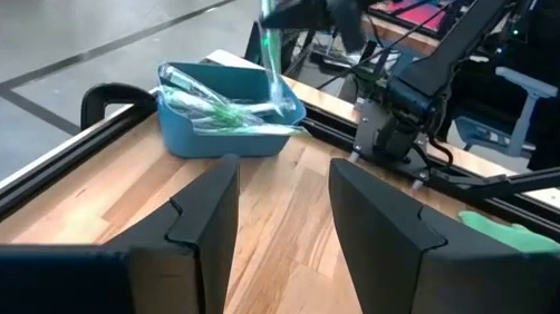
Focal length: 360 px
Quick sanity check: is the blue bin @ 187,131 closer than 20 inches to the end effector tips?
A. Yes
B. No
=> A. Yes
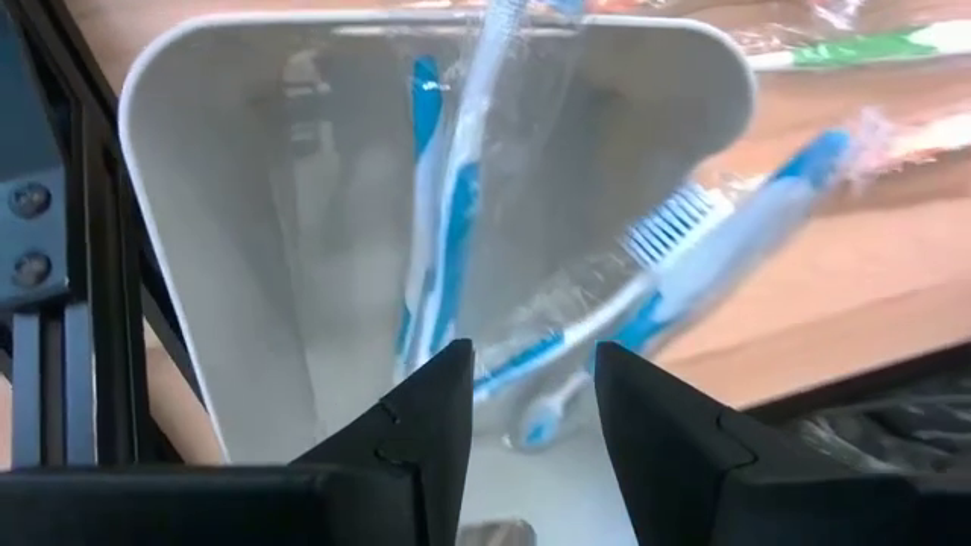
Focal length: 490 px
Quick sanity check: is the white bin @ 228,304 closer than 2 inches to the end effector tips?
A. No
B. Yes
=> A. No
